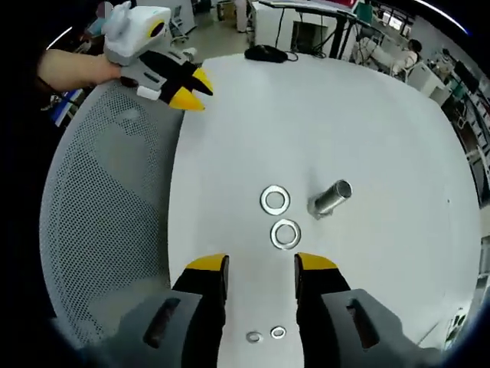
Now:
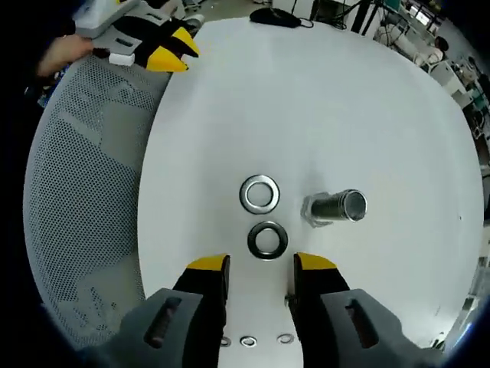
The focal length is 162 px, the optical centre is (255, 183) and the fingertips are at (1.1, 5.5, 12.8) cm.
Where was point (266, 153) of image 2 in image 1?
[275, 169]
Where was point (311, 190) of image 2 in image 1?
[314, 191]
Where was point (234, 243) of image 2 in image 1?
[256, 240]
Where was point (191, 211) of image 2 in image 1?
[220, 220]
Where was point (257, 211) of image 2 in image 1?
[275, 212]
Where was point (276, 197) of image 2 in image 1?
[287, 200]
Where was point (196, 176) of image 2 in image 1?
[221, 192]
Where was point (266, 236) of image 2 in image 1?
[284, 231]
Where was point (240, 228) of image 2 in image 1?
[262, 228]
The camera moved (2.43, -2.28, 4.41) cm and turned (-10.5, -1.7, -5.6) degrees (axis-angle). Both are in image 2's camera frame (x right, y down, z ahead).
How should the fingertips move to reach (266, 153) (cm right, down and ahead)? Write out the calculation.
Same point in image 1: (275, 169)
Lens distortion: small
With the camera's turn undone = (275, 169) rotated by (10.5, 1.7, 5.6) degrees = (283, 141)
Parallax in x = 283 - 266 = 17 px
Pixels from centre = 283 - 255 = 28 px
Depth = (focal length * move right - pixels from centre * move ahead) / parallax = (162 * 2.43 - 28 * 4.41) / 17 = (393.66 - 123.48) / 17 = 270.18 / 17 = 15.9 cm
Right of the camera = (x - centre x) * depth / focal length = (266 - 255) * 15.9 / 162 = 1.1 cm
Down from the camera = (y - centre y) * depth / focal length = (153 - 183) * 15.9 / 162 = -2.9 cm
From the fingertips = (right, down, depth) - fingertips = (1.1, -2.9, 15.9) - (1.1, 5.5, 12.8) = (0.0, -8.4, 3.1) cm
If I closed now, would that point be between the fingertips? no
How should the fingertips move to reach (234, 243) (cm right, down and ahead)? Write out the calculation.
Same point in image 1: (256, 240)
Lens distortion: small
With the camera's turn undone = (256, 240) rotated by (10.5, 1.7, 5.6) degrees = (257, 208)
Parallax in y = 208 - 243 = -35 px
Pixels from centre = 208 - 183 = 25 px
Depth = (focal length * move down - pixels from centre * move ahead) / parallax = (162 * (-2.28) - 25 * 4.41) / (-35) = (-369.36 - 110.25) / (-35) = -479.61 / (-35) = 13.7 cm
Right of the camera ~ -1.8 cm
Down from the camera ~ 5.4 cm
From the fingertips = (right, down, depth) - fingertips = (-1.8, 5.4, 13.7) - (1.1, 5.5, 12.8) = (-2.9, -0.1, 0.9) cm
If I closed now, would that point be between the fingertips? maybe
